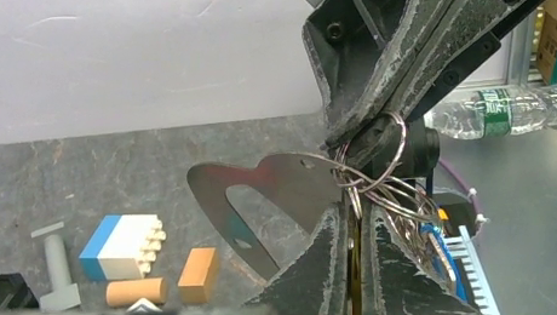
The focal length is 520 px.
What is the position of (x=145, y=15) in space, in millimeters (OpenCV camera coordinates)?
(-179, -198, 759)

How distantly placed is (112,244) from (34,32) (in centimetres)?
38.1

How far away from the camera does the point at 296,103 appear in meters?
0.825

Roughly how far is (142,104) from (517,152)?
1.811 ft

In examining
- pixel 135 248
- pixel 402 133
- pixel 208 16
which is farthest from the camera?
pixel 208 16

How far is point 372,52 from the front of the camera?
167mm

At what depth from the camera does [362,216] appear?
130 millimetres

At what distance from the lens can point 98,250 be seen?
1.820 ft

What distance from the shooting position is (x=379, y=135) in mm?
134

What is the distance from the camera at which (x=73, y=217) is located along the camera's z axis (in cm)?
65.9

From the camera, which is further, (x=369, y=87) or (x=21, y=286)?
(x=21, y=286)

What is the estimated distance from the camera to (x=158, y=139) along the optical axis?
786mm

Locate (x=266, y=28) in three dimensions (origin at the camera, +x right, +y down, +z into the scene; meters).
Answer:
(-0.014, -0.185, 0.761)

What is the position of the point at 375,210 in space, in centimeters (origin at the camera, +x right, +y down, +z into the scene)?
(2.5, 1.3, 13.2)

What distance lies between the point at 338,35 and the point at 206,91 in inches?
25.43

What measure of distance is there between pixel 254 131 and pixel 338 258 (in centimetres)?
67.3

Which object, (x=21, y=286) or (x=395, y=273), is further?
(x=21, y=286)

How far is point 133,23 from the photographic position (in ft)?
2.512

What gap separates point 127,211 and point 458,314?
61.5 cm

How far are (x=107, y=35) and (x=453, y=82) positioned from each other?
0.667 meters

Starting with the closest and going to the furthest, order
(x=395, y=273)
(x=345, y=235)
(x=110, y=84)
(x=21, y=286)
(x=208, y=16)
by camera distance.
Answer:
(x=395, y=273) < (x=345, y=235) < (x=21, y=286) < (x=208, y=16) < (x=110, y=84)

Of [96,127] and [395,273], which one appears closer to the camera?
[395,273]

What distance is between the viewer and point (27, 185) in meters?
0.729
